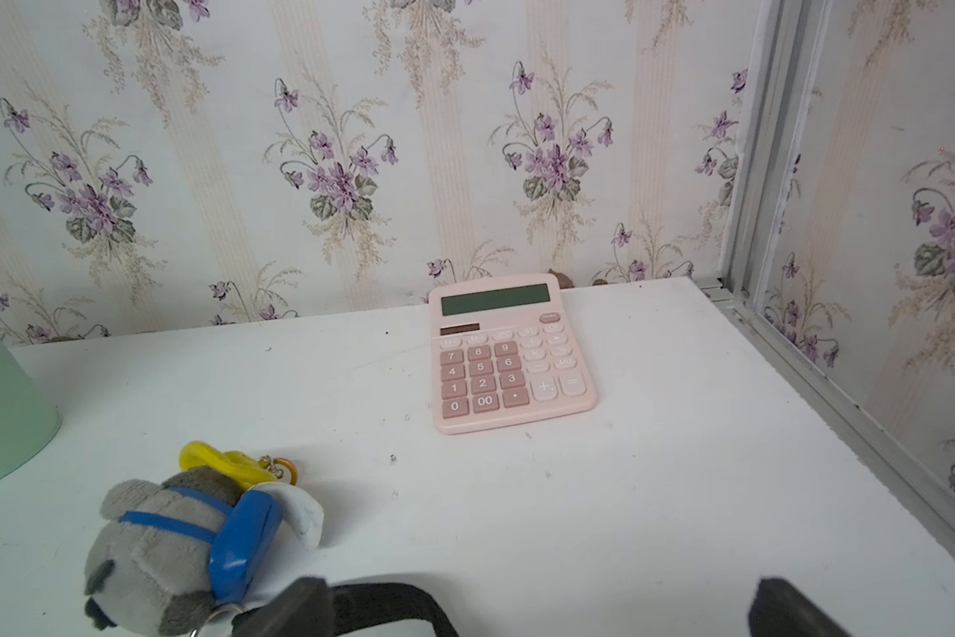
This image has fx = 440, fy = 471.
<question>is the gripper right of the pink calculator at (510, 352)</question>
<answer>yes</answer>
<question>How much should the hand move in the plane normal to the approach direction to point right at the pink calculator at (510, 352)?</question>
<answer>1.9 cm to the left, 7.2 cm down</answer>
